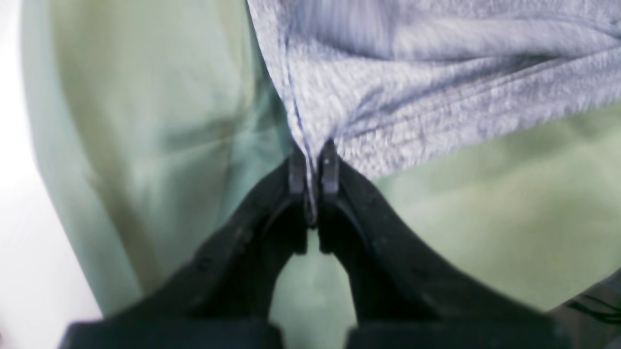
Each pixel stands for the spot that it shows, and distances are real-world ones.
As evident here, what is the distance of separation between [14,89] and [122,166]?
0.307 feet

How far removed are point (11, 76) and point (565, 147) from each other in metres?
0.398

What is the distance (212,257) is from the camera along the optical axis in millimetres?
64

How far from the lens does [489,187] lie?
19.5 cm

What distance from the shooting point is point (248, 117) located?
7.23 inches

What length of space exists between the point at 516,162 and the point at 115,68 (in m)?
0.289

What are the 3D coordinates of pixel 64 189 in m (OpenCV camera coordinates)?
(-0.178, 0.009, 0.184)

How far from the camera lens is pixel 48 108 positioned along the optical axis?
17.8 cm

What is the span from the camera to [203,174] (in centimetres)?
18.6

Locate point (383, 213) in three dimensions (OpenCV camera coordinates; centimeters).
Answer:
(2.0, 1.0, 7.7)

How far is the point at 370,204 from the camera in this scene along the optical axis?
8.0cm

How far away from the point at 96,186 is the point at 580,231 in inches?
14.22

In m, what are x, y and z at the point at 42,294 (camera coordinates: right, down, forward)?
(-0.204, 0.088, 0.192)

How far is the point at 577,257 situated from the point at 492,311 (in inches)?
9.23

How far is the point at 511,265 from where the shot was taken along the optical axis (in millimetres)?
203

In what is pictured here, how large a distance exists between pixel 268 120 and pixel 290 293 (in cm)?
13.1

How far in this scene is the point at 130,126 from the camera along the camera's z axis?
179 mm

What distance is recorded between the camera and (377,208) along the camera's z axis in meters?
0.079
